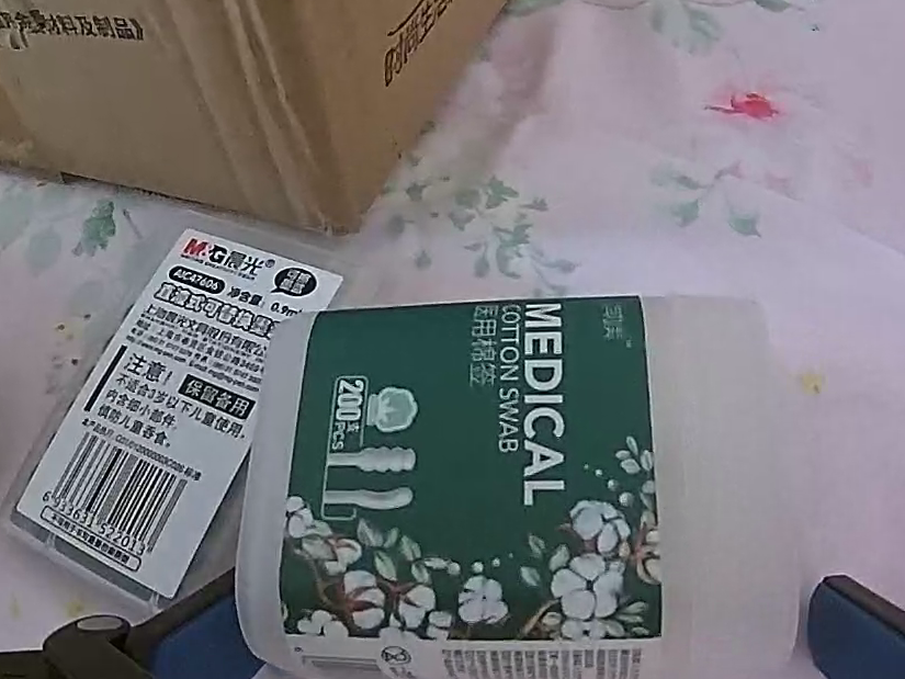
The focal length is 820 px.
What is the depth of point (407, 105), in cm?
18.0
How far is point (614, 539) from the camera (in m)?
0.112
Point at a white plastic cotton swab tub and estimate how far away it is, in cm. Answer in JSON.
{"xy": [509, 483], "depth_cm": 11.6}
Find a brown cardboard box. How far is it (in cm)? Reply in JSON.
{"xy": [224, 0], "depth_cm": 12.1}
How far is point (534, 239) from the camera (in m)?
0.186
